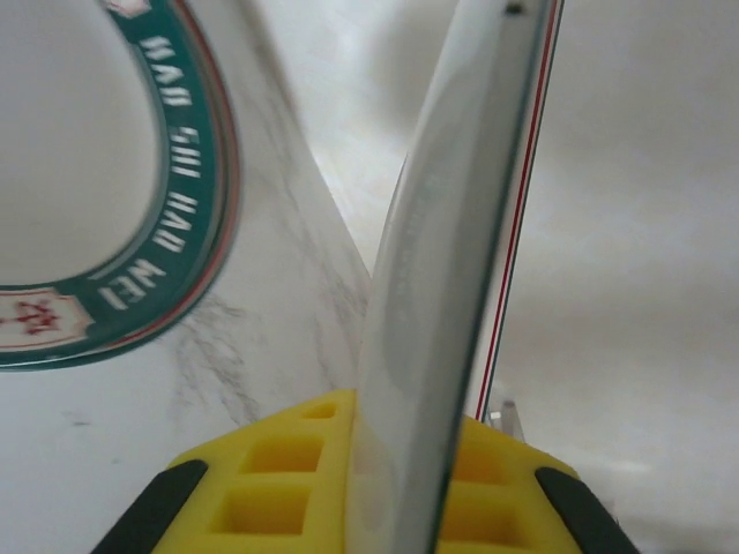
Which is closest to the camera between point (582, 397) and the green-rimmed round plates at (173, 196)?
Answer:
The green-rimmed round plates at (173, 196)
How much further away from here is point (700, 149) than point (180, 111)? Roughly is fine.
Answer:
About 0.10 m
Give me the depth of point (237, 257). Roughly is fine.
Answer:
About 0.29 m
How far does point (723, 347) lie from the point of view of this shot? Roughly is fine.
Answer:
About 0.43 m
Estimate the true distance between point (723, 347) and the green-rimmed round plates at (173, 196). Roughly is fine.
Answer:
About 0.50 m
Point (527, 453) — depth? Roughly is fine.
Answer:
About 0.07 m
